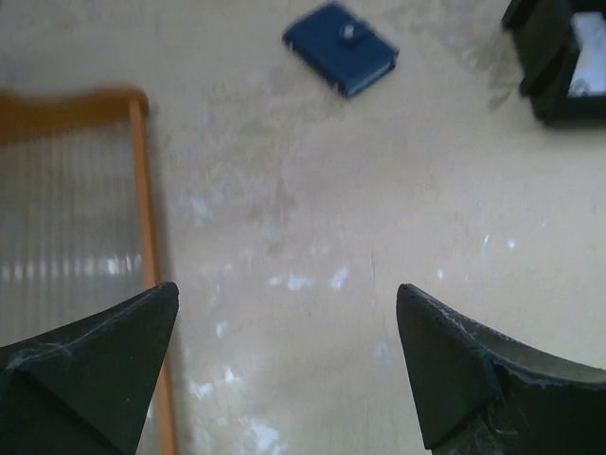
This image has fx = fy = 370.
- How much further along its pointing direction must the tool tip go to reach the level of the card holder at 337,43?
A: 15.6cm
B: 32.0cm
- B
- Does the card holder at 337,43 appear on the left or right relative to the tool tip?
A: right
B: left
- A
